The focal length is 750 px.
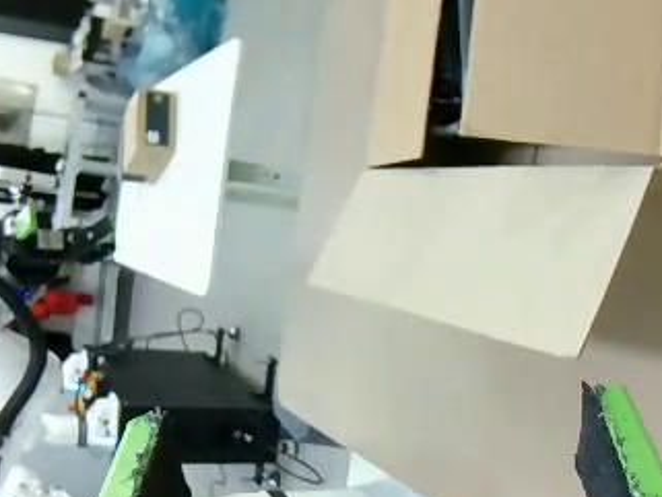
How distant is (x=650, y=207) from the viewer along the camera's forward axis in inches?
20.70

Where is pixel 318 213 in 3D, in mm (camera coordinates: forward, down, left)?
(1029, -48, 17)

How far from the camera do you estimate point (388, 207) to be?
62.7 cm

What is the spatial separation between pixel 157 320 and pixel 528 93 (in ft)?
14.032

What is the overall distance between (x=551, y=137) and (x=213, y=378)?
2800 millimetres

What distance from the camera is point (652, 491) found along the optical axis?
103mm

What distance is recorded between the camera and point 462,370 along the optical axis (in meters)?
0.706

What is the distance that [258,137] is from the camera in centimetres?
353.8

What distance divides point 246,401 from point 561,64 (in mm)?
2574

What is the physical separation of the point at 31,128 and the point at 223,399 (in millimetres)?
2879

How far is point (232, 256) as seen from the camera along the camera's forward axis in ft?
12.028

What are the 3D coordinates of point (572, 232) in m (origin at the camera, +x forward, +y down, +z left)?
(0.437, -0.010, -0.145)

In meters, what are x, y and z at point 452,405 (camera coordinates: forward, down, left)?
(0.713, 0.152, -0.118)

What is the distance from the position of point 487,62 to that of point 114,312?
4.773 metres

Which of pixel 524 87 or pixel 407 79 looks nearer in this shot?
pixel 524 87

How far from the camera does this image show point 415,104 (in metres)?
0.617

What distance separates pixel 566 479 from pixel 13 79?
4.949 meters

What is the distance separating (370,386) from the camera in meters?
0.857

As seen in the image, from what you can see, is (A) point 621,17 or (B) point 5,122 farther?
(B) point 5,122

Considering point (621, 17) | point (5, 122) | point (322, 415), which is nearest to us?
point (621, 17)

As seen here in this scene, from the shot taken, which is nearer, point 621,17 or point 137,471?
point 137,471

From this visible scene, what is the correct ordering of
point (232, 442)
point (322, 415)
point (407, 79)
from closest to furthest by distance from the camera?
1. point (407, 79)
2. point (322, 415)
3. point (232, 442)

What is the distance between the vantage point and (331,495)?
37.65 inches
